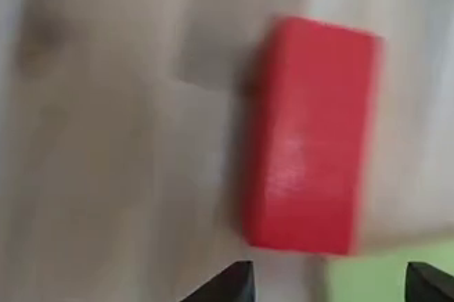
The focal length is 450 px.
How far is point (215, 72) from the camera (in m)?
0.139
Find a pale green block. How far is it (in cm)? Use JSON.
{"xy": [364, 277], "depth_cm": 14.2}
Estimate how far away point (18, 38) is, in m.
0.124
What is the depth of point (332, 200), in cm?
12.1
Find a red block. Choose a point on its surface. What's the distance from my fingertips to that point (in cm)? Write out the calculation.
Where the fingertips would meet: pixel (335, 280), depth ≈ 10.9 cm
Red block: pixel (312, 107), depth ≈ 11.8 cm
Forward = object depth - fingertip depth = 11.8 - 10.9 = 0.9 cm
Right of the fingertips ≈ -0.5 cm
Down from the fingertips ≈ -4.4 cm
Straight-line distance = √(forward² + right² + down²) = √(0.9² + (-0.5)² + (-4.4)²) = 4.5 cm
